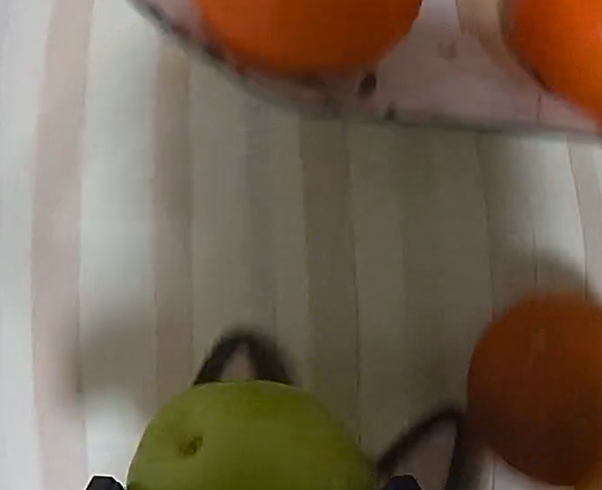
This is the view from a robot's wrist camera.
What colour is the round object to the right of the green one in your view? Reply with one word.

Orange

Depth-wise, which is further back, point 229,81 or point 63,440?

Point 229,81

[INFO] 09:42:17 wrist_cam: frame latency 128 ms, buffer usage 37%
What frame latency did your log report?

The log reported a frame latency of 128 ms.

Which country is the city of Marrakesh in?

Morocco

Please identify which of point 430,135 and point 314,4 is nearest the camera.

Point 314,4

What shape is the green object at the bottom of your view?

It looks rounded, like a ball.

What's the z-distance of the spot near 424,91 from the camera? (Unit: cm) No need to be exact. Write numbers in words.

Sixteen centimetres

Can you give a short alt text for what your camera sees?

A close view of a round green object and several orange ones on and around a striped cloth.

